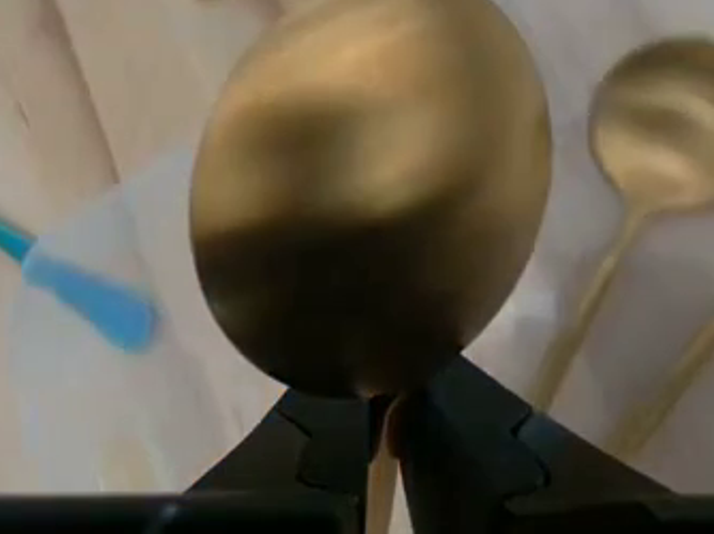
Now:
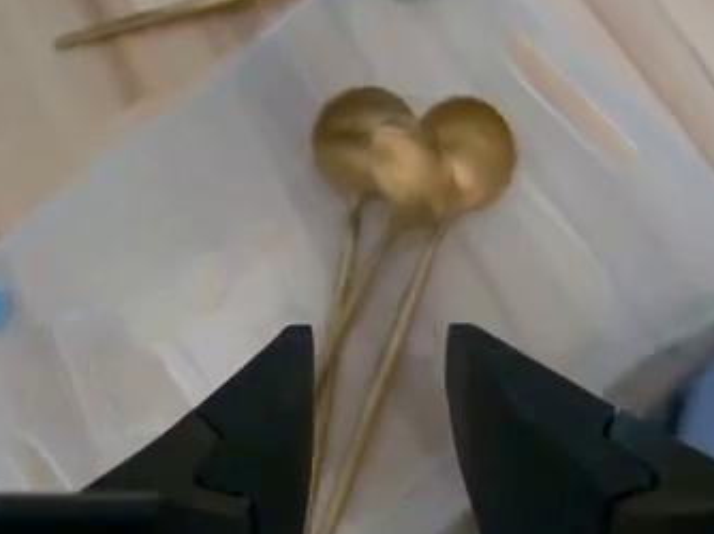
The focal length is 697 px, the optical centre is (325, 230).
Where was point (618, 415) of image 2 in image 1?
on the gripper
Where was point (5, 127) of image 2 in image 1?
[146, 103]
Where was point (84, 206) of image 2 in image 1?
hidden
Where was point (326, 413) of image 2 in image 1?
hidden
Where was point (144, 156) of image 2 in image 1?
hidden
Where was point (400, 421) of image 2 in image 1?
out of view
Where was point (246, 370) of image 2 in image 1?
on the gripper
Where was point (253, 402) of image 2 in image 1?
on the gripper
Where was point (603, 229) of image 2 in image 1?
out of view
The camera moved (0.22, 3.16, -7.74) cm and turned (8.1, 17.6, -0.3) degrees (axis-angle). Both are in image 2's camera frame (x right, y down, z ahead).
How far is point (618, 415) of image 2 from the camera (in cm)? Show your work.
Match in image 1: it moves with the camera, so can't triangulate
Depth: about 7.5 cm
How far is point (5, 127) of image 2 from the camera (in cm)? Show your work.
Match in image 1: (146, 103)
Lens distortion: small
Without the rotation = (146, 103) rotated by (-8.1, -17.6, 0.3) degrees = (-105, 191)
Disparity in x = -105 - 5 = -110 px
Pixels from centre = -105 - 325 = -430 px
Depth = (focal length * move right - pixels from centre * move ahead) / disparity = (697 * 0.22 - (-430) * (-7.74)) / (-110) = (153.34 - 3328.2) / (-110) = -3174.86 / (-110) = 28.9 cm
